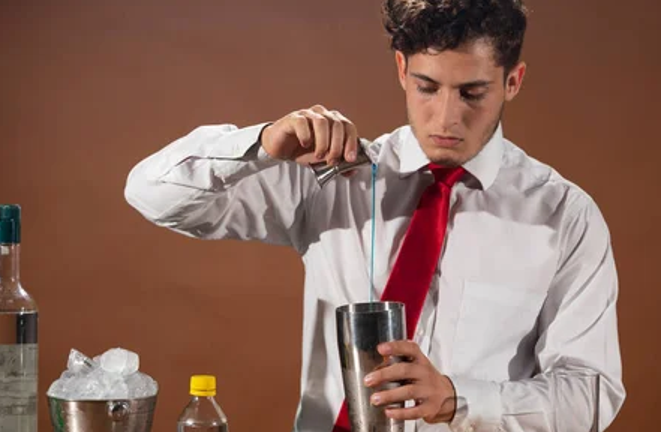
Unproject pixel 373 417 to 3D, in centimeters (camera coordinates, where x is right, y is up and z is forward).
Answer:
(7, -33, 176)

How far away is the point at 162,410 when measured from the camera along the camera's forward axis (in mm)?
3053

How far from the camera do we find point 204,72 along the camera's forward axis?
305cm

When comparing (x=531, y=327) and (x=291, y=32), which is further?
(x=291, y=32)

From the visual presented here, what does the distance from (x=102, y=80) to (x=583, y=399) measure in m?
1.62

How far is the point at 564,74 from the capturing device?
2967 millimetres

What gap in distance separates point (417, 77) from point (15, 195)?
122 centimetres

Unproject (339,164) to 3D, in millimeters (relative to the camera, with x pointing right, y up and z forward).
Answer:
(18, 102, 2108)

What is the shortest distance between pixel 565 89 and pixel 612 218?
38 cm

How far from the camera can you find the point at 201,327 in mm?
3056

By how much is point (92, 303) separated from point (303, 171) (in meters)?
0.83

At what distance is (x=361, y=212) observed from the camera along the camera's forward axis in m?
2.64

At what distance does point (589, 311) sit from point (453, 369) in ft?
1.19

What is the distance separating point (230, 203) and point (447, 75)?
0.63m

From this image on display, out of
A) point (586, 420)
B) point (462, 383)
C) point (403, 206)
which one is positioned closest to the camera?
point (586, 420)

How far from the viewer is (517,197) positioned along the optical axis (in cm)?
267

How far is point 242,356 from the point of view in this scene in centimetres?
305

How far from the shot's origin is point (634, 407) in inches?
117

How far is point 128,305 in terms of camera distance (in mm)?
3063

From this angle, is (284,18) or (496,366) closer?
(496,366)

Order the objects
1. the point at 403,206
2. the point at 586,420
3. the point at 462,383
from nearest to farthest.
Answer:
the point at 586,420, the point at 462,383, the point at 403,206

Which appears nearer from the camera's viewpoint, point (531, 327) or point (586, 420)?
point (586, 420)

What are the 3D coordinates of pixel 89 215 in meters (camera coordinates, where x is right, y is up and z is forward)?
(-0.69, 0.00, 3.08)
